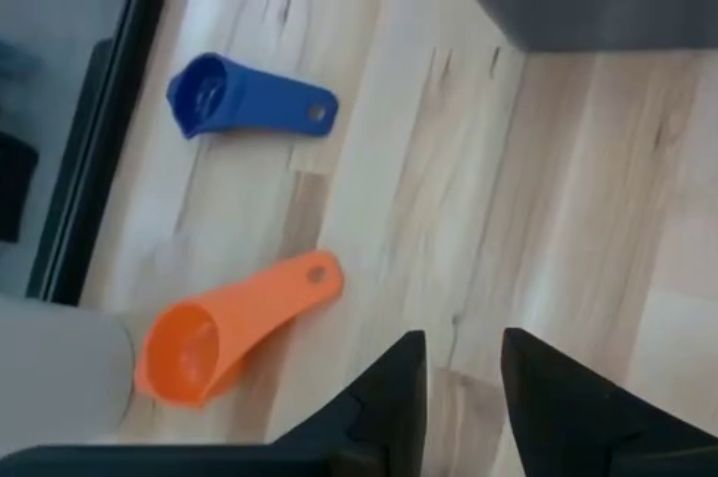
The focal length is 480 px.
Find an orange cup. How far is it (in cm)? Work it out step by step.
Pixel: (239, 327)
Opposite edges: (145, 392), (312, 251)
Apparent span = √((312 − 145)² + (392 − 251)²) = 219 px
Actual span ≈ 12.8 cm
Depth = focal length × actual span ÷ apparent span = 480 × 12.8 ÷ 219 = 28.1 cm
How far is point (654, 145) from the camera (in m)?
0.199
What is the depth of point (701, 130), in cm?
19.1
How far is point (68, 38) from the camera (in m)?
2.259
